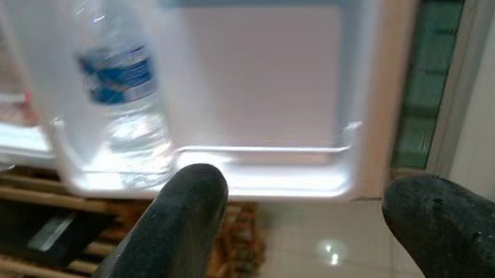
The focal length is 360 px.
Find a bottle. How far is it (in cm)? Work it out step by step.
Position in the image: (112, 53)
Edges: (84, 78), (151, 59)
Size in the image = √((151 − 84)² + (78 − 59)²) = 70 px
Physical size ≈ 6.3 cm
Depth = focal length × physical size / size in the image = 360 × 6.3 / 70 = 32.4 cm
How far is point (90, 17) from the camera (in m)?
0.31
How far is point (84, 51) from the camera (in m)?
0.31
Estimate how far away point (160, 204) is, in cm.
7.5
